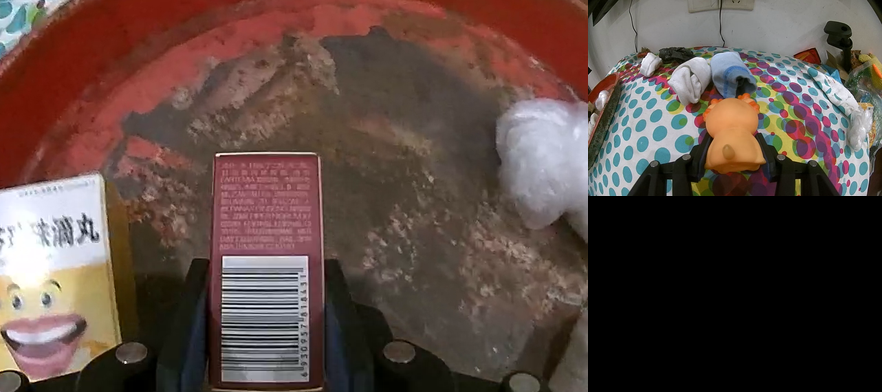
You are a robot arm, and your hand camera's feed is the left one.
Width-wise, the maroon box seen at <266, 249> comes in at 0.028 m.
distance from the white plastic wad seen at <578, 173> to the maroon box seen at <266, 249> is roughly 0.110 m
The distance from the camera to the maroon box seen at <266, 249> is 0.104 m.
